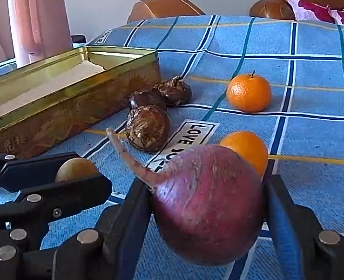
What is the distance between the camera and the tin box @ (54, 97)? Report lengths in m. Roughly 0.266 meters.
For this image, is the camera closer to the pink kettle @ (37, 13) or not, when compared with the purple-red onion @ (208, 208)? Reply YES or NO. NO.
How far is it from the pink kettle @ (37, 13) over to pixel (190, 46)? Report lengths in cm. Roughly 30.8 centimeters.
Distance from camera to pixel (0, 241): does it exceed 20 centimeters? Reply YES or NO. NO.
